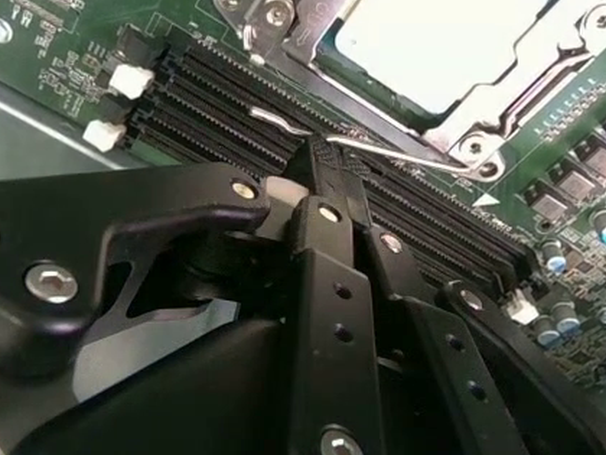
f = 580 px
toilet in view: No
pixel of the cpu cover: column 576, row 22
